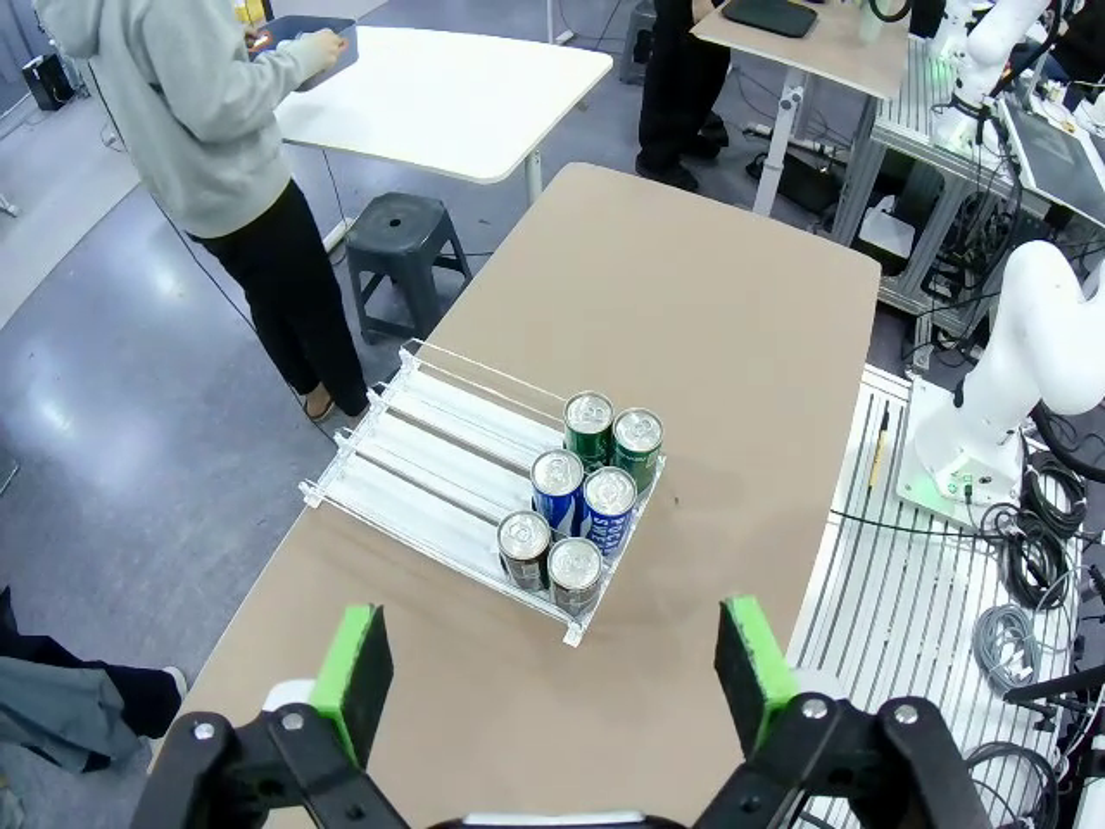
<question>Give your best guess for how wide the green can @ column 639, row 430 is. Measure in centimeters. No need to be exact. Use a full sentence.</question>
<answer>Side to side, the width of the green can @ column 639, row 430 is about 5 cm.</answer>
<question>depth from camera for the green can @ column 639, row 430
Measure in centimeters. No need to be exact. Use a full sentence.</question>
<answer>Measured from the camera, the green can @ column 639, row 430 is 62 cm away.</answer>
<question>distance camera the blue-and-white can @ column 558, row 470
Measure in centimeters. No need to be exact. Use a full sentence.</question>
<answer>The depth of the blue-and-white can @ column 558, row 470 is 60 cm.</answer>
